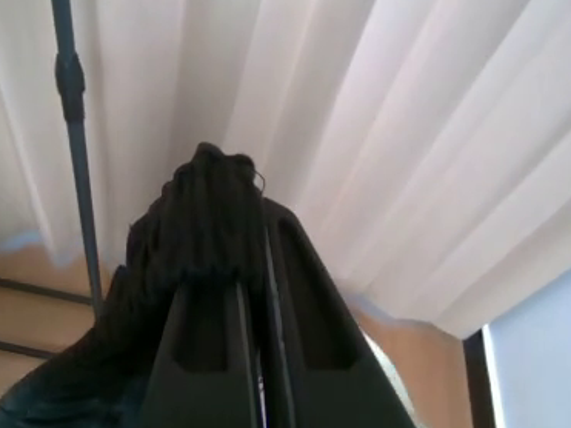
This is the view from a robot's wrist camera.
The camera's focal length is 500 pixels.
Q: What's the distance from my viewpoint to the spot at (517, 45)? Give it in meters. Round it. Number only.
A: 0.75
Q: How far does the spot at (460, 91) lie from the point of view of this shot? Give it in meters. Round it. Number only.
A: 0.82
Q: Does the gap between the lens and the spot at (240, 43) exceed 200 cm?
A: Nope.
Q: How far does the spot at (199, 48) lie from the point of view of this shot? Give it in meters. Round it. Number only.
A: 0.82
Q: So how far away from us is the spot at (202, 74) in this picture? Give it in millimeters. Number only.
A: 854
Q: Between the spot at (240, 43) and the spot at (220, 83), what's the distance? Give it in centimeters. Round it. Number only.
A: 9
